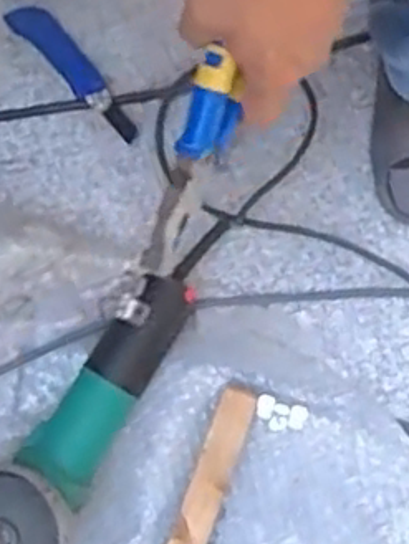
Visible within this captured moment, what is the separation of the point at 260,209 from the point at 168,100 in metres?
0.144

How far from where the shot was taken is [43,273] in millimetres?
871

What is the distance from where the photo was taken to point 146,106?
956 millimetres

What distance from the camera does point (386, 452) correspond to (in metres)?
0.857

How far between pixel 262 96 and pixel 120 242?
43.4 centimetres

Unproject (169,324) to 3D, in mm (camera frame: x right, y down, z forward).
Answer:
(-31, 47, 890)

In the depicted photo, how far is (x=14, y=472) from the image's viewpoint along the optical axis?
0.792m

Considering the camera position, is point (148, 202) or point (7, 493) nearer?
point (7, 493)

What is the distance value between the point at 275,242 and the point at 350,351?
0.396ft

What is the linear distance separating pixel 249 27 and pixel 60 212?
1.641 feet

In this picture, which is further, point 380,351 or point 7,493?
point 380,351

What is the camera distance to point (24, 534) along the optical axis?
0.781 metres

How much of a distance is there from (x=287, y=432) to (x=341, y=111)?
0.304 metres

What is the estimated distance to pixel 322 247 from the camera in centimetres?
91.3

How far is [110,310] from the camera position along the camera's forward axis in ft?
2.918

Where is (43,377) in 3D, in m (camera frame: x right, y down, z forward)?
(-0.143, 0.094, 0.895)

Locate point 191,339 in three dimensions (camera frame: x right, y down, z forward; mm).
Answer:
(-12, 61, 893)

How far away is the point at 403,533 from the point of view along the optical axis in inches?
33.20

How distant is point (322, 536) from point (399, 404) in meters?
0.132

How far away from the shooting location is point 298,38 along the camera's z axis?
0.497m
